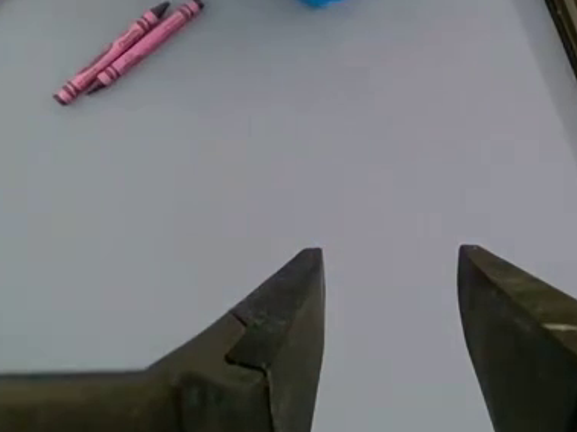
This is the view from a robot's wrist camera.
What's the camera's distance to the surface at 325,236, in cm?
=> 33.1
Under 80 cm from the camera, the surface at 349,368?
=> yes
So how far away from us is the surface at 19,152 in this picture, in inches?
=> 12.5
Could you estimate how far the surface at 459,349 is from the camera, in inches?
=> 13.3
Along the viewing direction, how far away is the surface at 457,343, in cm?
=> 33.7
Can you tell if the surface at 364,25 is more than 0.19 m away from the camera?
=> yes
